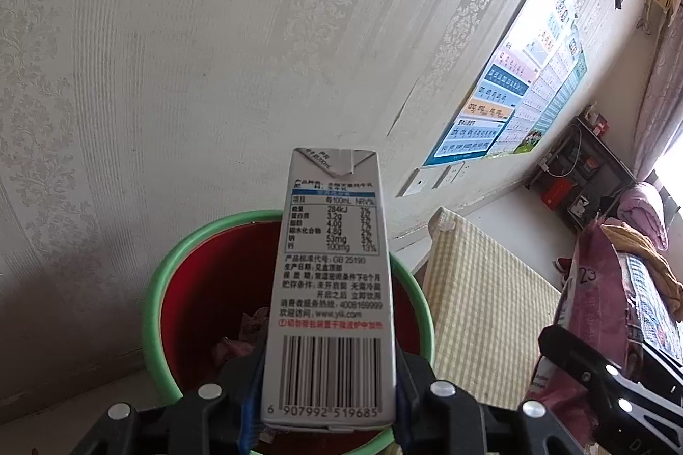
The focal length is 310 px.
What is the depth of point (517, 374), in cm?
31.6
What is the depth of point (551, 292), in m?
0.456
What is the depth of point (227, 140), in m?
0.307
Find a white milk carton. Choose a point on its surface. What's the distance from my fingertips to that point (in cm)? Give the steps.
Where the fingertips would meet: at (327, 333), depth ≈ 13.1 cm
White milk carton: at (330, 289), depth ≈ 9.7 cm
Ahead = object depth − fingertip depth = 9.7 − 13.1 = -3.4 cm
Right of the fingertips ≈ 0.1 cm
Down from the fingertips ≈ -2.3 cm
Straight-line distance = √(ahead² + right² + down²) = √((-3.4)² + 0.1² + (-2.3)²) = 4.1 cm
